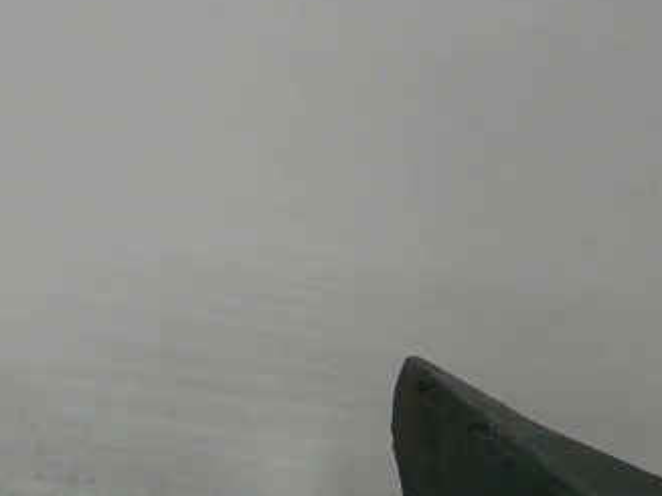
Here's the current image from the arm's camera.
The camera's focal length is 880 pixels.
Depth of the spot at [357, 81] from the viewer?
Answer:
23.3cm
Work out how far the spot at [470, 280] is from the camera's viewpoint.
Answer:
20.9cm
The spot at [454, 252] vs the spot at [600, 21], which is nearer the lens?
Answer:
The spot at [454, 252]
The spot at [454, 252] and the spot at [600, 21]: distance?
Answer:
8.5cm
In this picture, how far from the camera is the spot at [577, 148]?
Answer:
23.1cm
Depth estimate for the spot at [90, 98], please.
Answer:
22.0cm
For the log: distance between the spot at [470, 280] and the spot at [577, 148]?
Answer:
4.8cm
